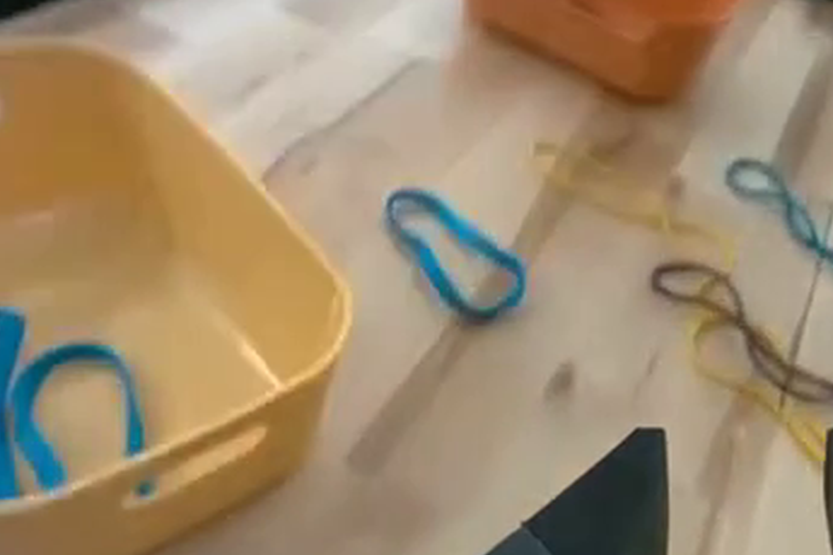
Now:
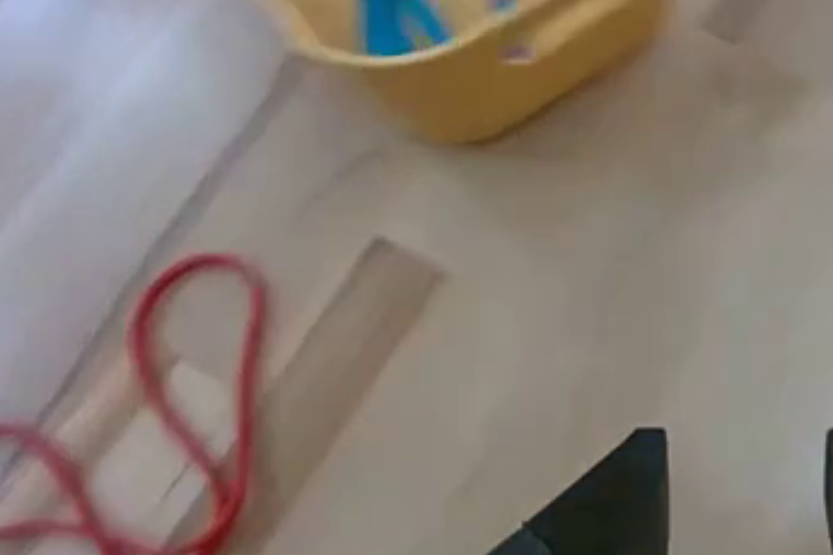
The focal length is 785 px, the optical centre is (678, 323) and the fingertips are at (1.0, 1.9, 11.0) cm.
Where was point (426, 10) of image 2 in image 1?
[45, 455]
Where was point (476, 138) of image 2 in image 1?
out of view
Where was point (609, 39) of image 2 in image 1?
[242, 479]
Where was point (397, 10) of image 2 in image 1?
[7, 455]
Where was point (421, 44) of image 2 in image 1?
[28, 489]
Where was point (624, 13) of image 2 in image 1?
[260, 454]
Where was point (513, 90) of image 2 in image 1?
[125, 532]
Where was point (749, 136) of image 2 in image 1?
out of view
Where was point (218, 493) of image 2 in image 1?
out of view
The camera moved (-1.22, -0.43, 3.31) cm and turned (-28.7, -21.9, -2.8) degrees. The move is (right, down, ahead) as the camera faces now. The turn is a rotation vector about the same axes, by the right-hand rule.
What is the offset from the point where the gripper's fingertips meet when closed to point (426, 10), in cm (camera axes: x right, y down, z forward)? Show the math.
Match in image 1: (45, 455)
Lens distortion: small, but the shift is too small to rely on once the turn is undone
Depth by eye: about 21.4 cm
Right of the camera = (x - centre x) * depth / focal length = (426 - 678) * 21.4 / 785 = -6.9 cm
Down from the camera = (y - centre y) * depth / focal length = (10 - 323) * 21.4 / 785 = -8.5 cm
Offset = (right, down, depth) - fingertips = (-6.9, -8.5, 21.4) - (1.0, 1.9, 11.0) = (-7.9, -10.4, 10.4) cm
Is that point where the fingertips would close? no
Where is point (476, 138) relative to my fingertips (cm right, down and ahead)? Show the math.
Match in image 1: out of view, so can't triangulate
Depth by eye: about 20.5 cm
Right of the camera = (x - centre x) * depth / focal length = (476 - 678) * 20.5 / 785 = -5.3 cm
Down from the camera = (y - centre y) * depth / focal length = (138 - 323) * 20.5 / 785 = -4.8 cm
Offset = (right, down, depth) - fingertips = (-5.3, -4.8, 20.5) - (1.0, 1.9, 11.0) = (-6.3, -6.7, 9.5) cm
Is that point where the fingertips would close? no
